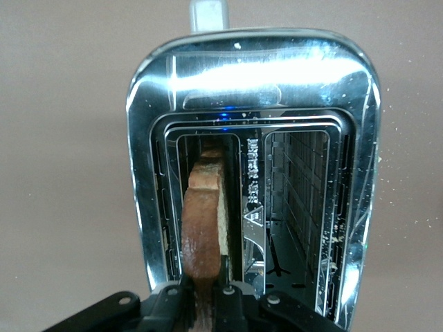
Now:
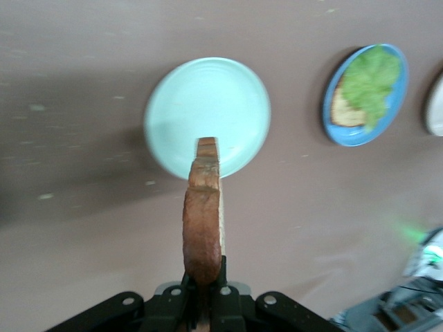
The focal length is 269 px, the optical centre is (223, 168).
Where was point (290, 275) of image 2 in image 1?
out of view
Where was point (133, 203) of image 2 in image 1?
[399, 273]
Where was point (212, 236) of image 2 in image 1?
moved
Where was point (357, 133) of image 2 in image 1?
out of view
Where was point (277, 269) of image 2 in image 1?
out of view
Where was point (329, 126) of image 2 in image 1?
out of view
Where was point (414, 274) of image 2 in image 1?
out of view
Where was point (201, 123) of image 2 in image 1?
out of view
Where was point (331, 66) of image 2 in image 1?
out of view
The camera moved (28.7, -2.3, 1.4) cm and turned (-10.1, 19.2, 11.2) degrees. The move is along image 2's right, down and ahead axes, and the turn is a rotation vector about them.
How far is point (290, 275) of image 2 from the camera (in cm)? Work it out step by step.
In image 1: out of view, so can't triangulate
Depth by eye ~ 72.0 cm
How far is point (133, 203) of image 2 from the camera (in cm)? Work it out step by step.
In image 1: (399, 273)
Lens distortion: small
Corrected for the turn = (399, 273) rotated by (10.1, -19.2, -11.2) degrees = (296, 189)
Shift in x = 296 - 133 = 163 px
Pixels from centre = 296 - 223 = 73 px
Depth = (focal length * move right - pixels from centre * move ahead) / shift = (269 * 28.7 - 73 * 1.4) / 163 = (7720.3 - 102.2) / 163 = 7618.1 / 163 = 46.7 cm
